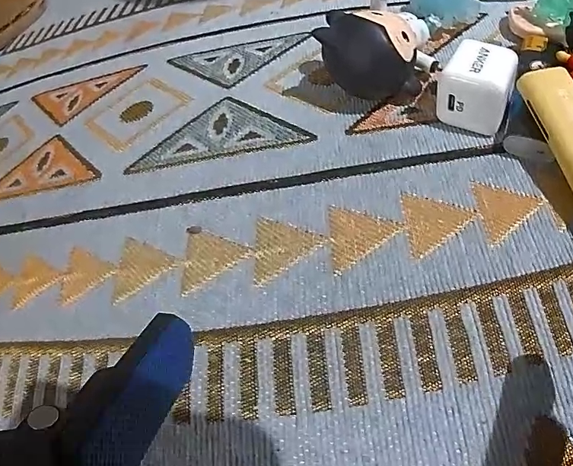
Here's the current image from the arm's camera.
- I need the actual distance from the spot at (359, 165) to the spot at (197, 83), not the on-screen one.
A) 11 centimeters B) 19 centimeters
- A) 11 centimeters
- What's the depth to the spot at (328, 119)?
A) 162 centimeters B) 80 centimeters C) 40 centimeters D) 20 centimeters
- D) 20 centimeters
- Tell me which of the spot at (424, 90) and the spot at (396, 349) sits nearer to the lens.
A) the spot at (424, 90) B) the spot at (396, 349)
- B) the spot at (396, 349)
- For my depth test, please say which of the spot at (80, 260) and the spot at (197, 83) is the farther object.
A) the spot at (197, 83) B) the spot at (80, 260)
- A) the spot at (197, 83)
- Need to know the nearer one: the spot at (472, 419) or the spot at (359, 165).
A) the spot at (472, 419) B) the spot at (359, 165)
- A) the spot at (472, 419)
